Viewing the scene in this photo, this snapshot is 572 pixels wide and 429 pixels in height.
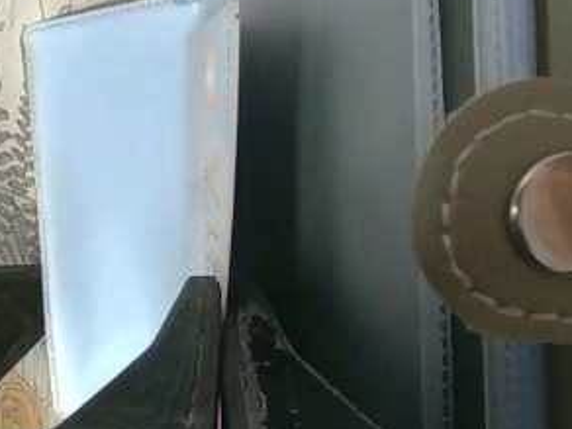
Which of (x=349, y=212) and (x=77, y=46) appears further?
(x=77, y=46)

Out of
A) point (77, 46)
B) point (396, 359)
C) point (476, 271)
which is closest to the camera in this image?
point (476, 271)

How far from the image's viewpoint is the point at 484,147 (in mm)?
81

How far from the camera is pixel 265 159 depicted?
164 mm

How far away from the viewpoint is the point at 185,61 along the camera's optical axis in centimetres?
17.0

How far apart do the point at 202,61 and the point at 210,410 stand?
0.092 metres

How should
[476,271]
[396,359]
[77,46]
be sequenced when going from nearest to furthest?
[476,271] → [396,359] → [77,46]

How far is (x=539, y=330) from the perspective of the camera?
0.082 metres

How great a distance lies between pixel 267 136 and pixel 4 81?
112 millimetres

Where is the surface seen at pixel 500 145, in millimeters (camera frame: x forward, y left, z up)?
(82, -20, 7)

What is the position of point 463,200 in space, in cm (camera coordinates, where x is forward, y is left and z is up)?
(8.1, -1.7, 0.1)

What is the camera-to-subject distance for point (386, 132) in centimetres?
13.5

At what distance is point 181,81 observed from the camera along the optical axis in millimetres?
171

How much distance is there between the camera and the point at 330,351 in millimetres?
147

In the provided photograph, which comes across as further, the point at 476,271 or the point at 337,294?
the point at 337,294

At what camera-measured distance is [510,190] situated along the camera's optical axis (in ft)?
0.269

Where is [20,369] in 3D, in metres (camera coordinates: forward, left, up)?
(0.243, 0.077, -0.045)

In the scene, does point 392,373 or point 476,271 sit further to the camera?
point 392,373

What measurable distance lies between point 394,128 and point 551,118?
5.1cm

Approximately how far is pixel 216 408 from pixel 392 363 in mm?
47

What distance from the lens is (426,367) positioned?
0.128 meters

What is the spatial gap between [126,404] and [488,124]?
0.046m
